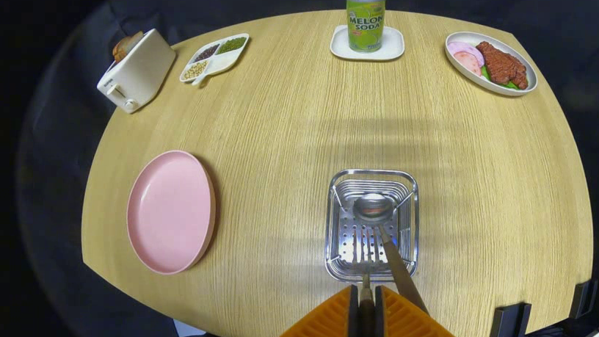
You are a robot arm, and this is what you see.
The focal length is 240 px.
Ranking the pink plate at [170, 211] and the metal cutlery holder at [338, 212] by depth, the farther comes out as the pink plate.
Of point [305, 101] and the spoon at [374, 205], the one nearer the lens is the spoon at [374, 205].
Of point [199, 79] and point [251, 288], nearest the camera position is point [251, 288].
Measured point to point, point [271, 283] and the pink plate at [170, 211] are 204mm apart.
Comparing point [549, 274] with point [528, 133], the object at greater depth is point [528, 133].
From where the picture was taken, point [250, 302] is about 262mm away.
